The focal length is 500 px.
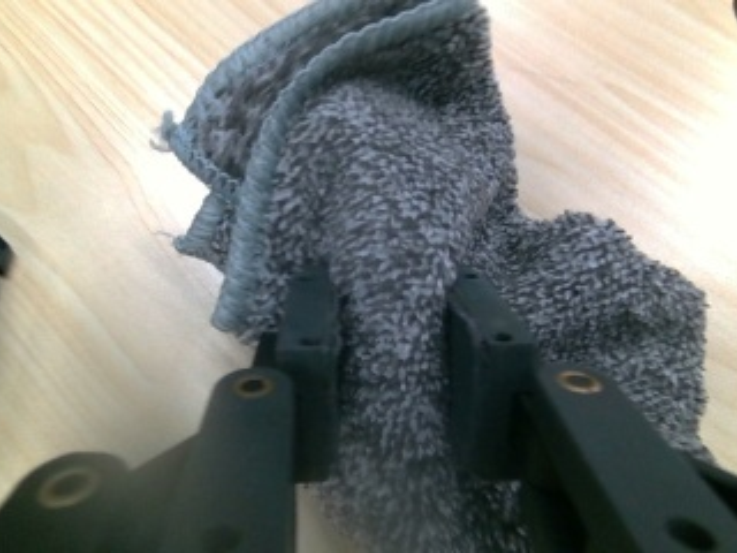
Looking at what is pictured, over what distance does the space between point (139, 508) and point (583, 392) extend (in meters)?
0.05

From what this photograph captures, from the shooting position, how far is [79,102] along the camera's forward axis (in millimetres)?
173

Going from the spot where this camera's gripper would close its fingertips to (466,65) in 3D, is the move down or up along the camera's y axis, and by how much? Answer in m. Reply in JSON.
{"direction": "up", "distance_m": 0.047}

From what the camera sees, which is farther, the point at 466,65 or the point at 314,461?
the point at 466,65

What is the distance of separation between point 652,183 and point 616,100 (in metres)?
0.04

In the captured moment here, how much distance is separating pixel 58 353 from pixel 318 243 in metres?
0.10

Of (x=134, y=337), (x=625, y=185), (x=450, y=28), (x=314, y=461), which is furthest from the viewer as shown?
(x=625, y=185)

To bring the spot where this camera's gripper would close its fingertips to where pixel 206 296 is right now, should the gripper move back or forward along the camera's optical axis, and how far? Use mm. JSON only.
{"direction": "forward", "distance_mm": 36}

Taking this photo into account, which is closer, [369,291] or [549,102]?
[369,291]

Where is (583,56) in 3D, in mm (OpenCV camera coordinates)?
(85, -87, 203)

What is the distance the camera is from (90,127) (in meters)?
0.17

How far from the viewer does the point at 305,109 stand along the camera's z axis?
8.5cm

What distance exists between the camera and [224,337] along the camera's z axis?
0.474ft

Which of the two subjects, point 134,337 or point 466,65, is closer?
point 466,65

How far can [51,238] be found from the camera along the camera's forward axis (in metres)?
0.15

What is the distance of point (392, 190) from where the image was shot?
8.4 centimetres

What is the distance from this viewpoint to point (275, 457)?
0.171 ft

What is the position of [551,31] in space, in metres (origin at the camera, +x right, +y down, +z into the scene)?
(0.074, -0.100, 0.207)

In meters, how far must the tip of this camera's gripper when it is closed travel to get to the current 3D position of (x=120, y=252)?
0.09

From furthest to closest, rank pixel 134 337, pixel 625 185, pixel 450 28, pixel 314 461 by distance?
pixel 625 185 > pixel 134 337 > pixel 450 28 > pixel 314 461

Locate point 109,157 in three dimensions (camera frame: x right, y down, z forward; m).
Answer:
(-0.088, -0.040, 0.165)

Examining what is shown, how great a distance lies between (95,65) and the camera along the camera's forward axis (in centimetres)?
18.0

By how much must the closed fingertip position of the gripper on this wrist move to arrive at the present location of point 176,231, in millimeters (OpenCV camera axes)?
(-64, -21, 44)

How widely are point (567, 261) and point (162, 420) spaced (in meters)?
0.11

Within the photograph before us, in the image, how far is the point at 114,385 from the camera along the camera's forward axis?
0.446ft

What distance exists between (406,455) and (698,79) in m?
0.20
